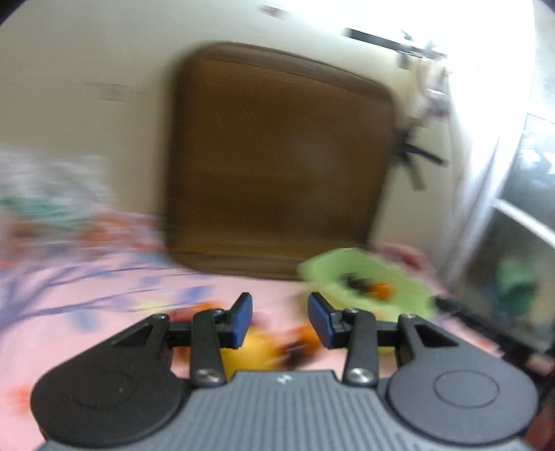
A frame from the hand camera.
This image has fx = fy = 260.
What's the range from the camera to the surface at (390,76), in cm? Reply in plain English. Measured from the camera, the surface at (390,76) is 36.1 centimeters away.
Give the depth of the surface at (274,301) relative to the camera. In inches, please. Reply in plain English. The surface at (274,301) appears at a camera distance of 12.6 inches.
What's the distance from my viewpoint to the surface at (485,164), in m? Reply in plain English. The depth of the surface at (485,164) is 0.475 meters.
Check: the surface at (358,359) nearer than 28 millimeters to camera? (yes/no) No.
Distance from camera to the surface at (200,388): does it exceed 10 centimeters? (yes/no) No.
